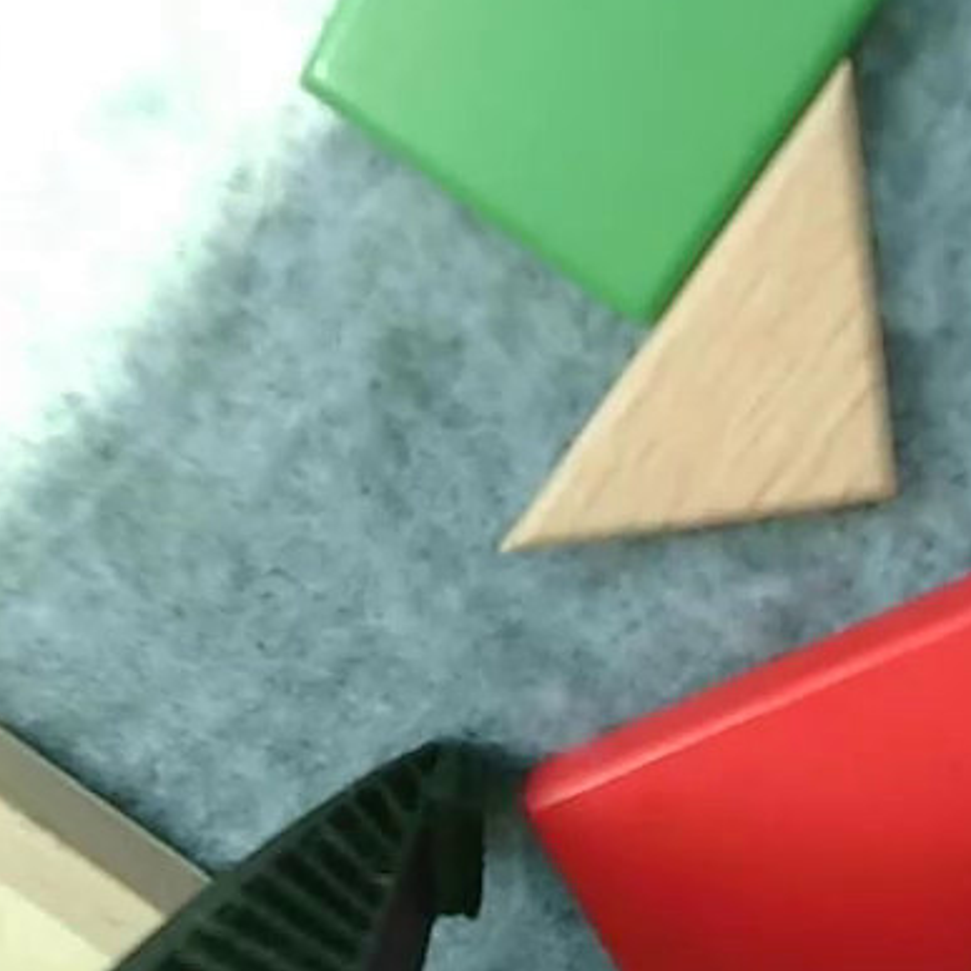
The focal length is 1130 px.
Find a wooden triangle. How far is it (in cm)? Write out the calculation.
Position in the image: (746, 405)
Edge pixels: (670, 302), (894, 459)
Size in pixels = √((894 - 670)² + (459 - 302)²) = 274 px
Actual size ≈ 2.3 cm
Depth = focal length × actual size / size in pixels = 1130 × 2.3 / 274 = 9.5 cm
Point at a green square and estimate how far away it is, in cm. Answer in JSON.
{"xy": [595, 76], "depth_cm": 8.8}
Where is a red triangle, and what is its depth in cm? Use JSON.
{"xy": [896, 801], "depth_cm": 10.5}
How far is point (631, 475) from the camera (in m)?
0.097
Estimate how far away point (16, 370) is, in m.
0.113
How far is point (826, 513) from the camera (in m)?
0.105
